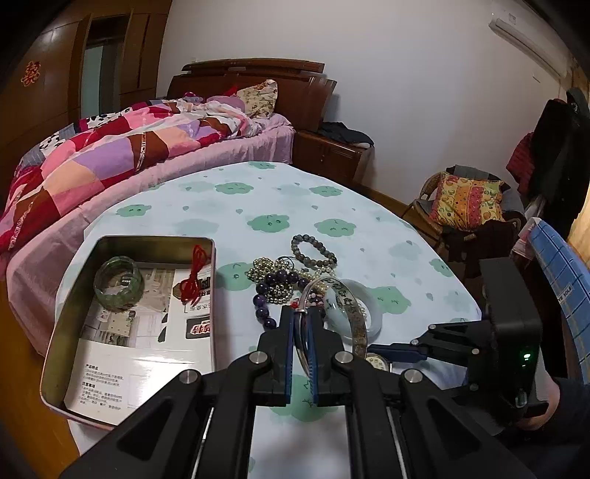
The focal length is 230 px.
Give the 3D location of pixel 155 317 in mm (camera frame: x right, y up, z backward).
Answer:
(-141, -63, -188)

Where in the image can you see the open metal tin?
[59, 328]

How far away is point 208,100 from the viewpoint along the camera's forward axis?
1377 mm

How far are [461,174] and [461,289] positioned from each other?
111.6 centimetres

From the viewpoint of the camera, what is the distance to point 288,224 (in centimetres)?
35.1

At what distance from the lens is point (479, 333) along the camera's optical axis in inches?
5.81

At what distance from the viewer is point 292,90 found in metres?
1.476

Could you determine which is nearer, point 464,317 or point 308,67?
point 464,317

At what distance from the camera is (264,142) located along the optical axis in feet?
4.292

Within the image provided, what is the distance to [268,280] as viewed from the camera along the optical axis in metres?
0.242

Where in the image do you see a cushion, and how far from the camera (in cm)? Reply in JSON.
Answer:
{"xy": [468, 202], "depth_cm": 88.3}

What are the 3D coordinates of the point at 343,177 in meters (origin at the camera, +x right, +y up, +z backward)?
(0.334, 0.555, -1.561)

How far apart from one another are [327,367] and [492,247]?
106.8 centimetres

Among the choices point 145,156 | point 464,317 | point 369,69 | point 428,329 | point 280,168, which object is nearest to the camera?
point 428,329

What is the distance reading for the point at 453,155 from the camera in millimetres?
1390

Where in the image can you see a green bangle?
[117,283]

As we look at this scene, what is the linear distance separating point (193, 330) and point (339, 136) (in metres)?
1.676

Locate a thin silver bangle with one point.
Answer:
(343,298)

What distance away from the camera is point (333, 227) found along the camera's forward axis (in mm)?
366

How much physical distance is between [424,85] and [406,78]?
14.8 cm

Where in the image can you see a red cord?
(195,267)

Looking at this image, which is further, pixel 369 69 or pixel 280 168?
pixel 369 69

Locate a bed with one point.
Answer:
(110,154)
